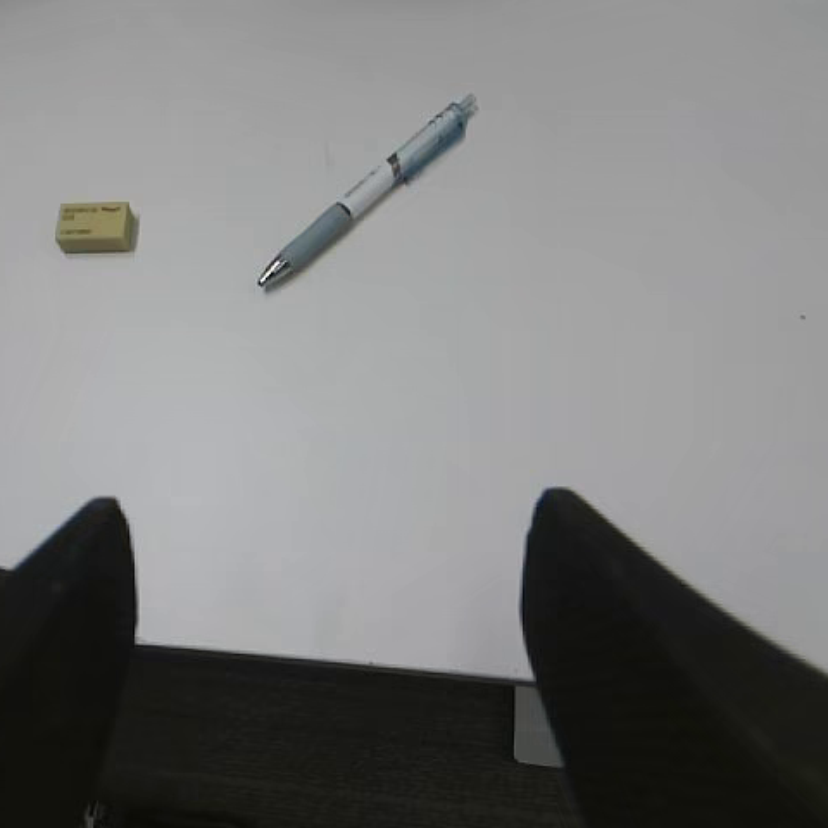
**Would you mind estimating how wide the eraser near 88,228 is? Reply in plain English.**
For the eraser near 88,228, the width is 2.2 centimetres.

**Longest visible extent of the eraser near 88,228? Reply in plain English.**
Taking its longest dimension, the eraser near 88,228 measures about 3.4 centimetres.

